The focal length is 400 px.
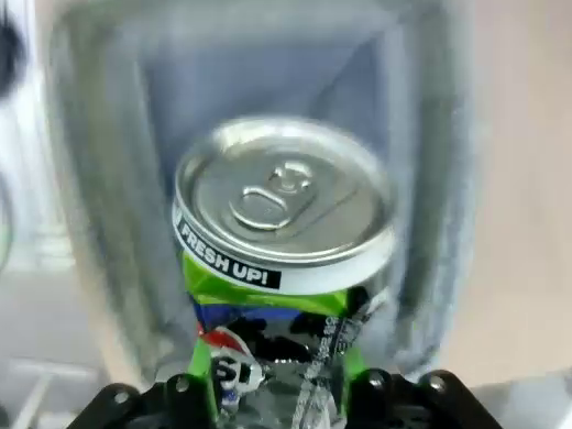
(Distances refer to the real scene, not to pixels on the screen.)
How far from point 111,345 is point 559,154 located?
44.2 centimetres

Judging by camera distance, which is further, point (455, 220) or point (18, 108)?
point (18, 108)

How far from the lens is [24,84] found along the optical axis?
358mm

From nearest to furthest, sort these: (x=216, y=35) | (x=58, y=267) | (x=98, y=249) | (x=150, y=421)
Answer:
(x=150, y=421) → (x=98, y=249) → (x=216, y=35) → (x=58, y=267)

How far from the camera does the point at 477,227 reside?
1.015 feet

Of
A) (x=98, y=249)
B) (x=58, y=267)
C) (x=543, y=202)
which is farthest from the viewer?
(x=58, y=267)

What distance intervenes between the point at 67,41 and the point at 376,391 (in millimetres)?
213

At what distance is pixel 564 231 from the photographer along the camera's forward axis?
31.5 cm

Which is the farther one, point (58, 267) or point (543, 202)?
point (58, 267)

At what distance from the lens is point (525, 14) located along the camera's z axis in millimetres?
243

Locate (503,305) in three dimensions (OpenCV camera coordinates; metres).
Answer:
(0.214, 0.086, 0.344)

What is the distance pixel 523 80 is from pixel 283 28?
0.189 meters

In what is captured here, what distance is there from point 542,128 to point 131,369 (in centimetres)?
36.5

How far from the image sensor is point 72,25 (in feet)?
0.579

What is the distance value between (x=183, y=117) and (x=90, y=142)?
0.225 feet

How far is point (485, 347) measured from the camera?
1.200 ft

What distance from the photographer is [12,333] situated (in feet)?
4.352

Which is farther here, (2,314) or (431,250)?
(2,314)

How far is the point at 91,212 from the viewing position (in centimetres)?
20.8

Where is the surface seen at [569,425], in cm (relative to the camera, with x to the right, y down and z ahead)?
(47.3, 33.6, 47.1)

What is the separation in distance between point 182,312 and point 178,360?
0.039 metres

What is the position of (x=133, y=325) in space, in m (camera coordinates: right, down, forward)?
(-0.102, 0.074, 0.247)

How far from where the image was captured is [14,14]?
316 millimetres
